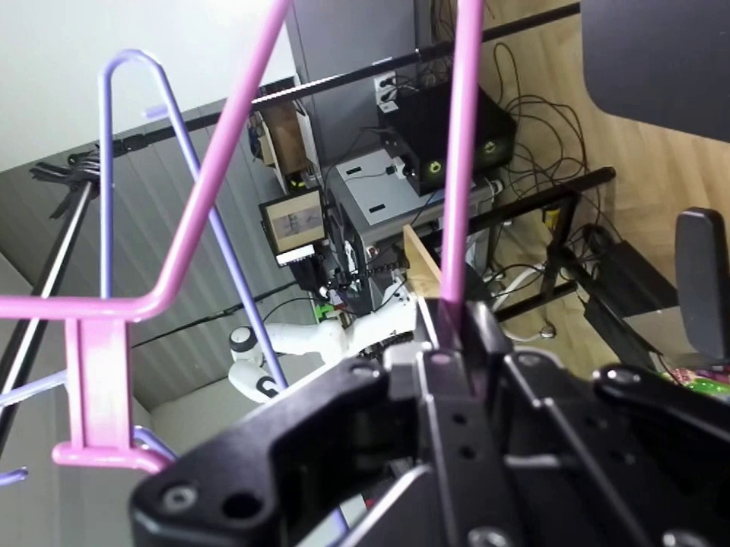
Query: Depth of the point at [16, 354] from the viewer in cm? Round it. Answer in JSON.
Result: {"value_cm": 42}
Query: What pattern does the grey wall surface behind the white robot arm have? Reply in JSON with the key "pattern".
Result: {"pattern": "parallel lines"}
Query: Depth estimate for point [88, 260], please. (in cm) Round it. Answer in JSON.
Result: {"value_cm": 385}
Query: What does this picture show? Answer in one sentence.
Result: It shows a black gripper holding a pink hanger-like object in a cluttered room with robot equipment, cables and a white robot arm in the background.
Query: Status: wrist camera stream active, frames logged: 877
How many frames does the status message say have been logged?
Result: The status message says 877 frames have been logged.
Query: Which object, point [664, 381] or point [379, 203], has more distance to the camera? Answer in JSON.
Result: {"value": "point [379, 203]"}
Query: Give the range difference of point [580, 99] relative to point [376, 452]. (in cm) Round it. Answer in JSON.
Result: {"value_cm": 198}
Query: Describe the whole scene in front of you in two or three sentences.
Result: A black gripper is closed around a pink hanger-like frame, with a similar purple-blue one behind it. The view is tilted, and in the background there is a white robot arm, a small screen, a grey box-shaped unit and a black box with cables trailing over a wood-look floor. Black poles cross the view, and pale walls fill the left side.
